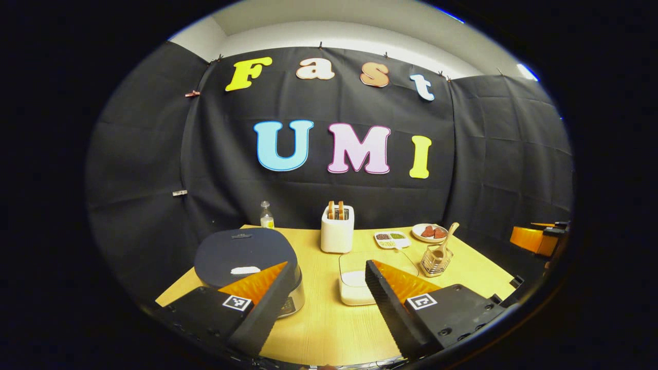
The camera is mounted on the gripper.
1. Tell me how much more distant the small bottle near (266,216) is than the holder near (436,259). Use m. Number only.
0.344
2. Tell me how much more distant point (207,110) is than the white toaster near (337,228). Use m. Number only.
0.149
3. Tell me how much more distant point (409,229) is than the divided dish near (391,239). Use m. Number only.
0.126
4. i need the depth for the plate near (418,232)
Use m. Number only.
0.715
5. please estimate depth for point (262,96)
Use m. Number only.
0.755
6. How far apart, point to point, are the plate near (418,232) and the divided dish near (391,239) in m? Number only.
0.174
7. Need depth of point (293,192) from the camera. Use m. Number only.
0.831
